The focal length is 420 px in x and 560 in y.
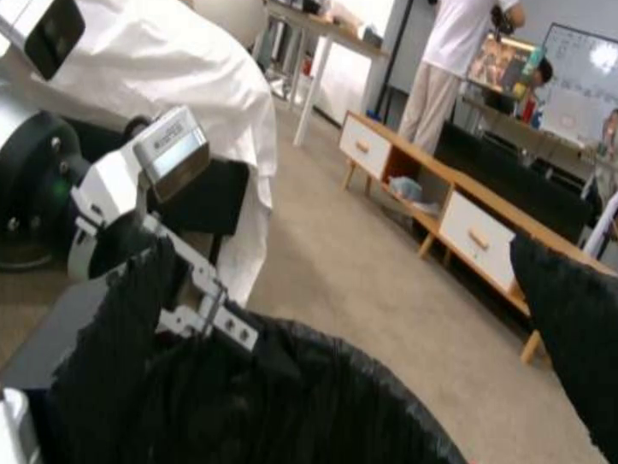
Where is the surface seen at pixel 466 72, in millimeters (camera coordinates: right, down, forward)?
(1100, -838, 2944)

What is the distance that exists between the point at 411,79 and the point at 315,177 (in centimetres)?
242.3

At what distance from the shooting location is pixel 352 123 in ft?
8.97

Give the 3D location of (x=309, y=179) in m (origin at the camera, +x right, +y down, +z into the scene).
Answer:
(-0.001, -0.243, 2.637)

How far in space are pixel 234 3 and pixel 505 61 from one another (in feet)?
7.22

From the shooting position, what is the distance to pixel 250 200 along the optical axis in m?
1.04

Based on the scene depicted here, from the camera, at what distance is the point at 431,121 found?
3035 mm

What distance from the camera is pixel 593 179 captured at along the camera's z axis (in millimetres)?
2944

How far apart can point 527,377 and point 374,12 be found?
359.9 cm

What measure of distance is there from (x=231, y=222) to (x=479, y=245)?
4.386ft

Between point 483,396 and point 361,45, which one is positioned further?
point 361,45

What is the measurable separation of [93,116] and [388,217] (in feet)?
6.73

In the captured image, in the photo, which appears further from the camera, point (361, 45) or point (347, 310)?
point (361, 45)

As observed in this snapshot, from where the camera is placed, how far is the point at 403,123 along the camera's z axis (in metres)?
3.18

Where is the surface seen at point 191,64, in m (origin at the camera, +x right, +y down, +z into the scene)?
(-0.244, -0.260, 0.877)

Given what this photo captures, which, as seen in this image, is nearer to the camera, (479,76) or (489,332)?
(489,332)

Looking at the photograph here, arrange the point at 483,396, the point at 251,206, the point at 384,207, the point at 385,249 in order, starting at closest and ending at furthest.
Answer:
the point at 251,206 → the point at 483,396 → the point at 385,249 → the point at 384,207

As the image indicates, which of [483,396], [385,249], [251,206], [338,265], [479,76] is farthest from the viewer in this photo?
[479,76]

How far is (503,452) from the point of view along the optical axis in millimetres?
1161

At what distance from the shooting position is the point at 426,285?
6.521 feet

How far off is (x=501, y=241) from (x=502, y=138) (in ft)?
6.56

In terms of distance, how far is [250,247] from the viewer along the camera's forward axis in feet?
3.62

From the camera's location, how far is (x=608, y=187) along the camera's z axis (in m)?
2.92
